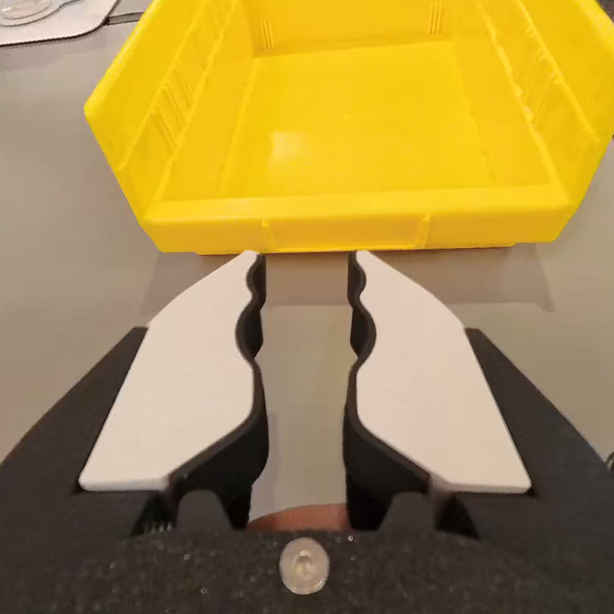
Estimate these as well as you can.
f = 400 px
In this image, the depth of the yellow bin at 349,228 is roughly 192 mm.
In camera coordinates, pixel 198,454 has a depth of 67 mm.
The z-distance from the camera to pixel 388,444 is 69 mm.
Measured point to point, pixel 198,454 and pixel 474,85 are 322 mm apart.
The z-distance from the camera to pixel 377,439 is 70 mm.
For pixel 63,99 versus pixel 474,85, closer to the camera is pixel 474,85.
